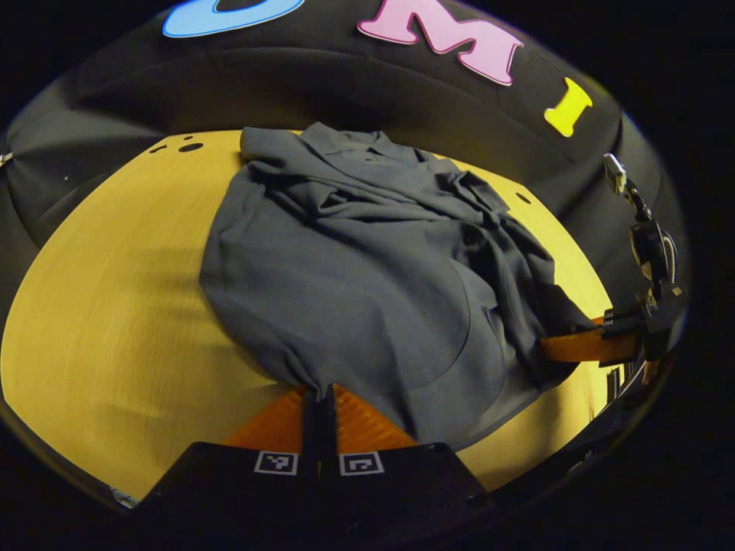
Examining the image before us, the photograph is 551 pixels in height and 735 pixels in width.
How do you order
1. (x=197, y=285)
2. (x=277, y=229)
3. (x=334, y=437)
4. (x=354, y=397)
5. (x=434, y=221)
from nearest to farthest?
(x=334, y=437), (x=354, y=397), (x=197, y=285), (x=277, y=229), (x=434, y=221)

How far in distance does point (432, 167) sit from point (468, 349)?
0.38 meters

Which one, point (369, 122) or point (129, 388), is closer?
point (129, 388)

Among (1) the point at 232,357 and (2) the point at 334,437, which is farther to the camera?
(1) the point at 232,357

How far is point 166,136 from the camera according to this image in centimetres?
36.7

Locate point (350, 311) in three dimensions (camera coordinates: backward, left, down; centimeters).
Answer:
(-17.5, 1.2, 3.0)

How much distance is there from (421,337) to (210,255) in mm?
188

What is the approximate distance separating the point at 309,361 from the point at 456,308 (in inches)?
4.98

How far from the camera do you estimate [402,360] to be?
16.1 cm

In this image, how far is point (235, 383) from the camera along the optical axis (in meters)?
0.12

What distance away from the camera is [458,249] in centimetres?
25.6

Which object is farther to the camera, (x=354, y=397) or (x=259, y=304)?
(x=259, y=304)

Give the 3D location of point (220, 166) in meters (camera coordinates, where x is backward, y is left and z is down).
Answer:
(-0.292, 0.216, -0.196)

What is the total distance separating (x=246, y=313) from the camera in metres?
0.15

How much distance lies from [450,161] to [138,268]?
1.841ft

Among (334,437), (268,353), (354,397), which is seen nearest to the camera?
(334,437)

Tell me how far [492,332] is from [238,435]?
0.20 metres

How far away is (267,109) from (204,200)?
350mm

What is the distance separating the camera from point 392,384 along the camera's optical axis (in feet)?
0.49

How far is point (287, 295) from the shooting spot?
17.1 centimetres

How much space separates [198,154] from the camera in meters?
0.32

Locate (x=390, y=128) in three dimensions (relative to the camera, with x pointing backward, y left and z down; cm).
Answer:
(-48.2, -7.2, -39.1)

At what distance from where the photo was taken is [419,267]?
0.21 m
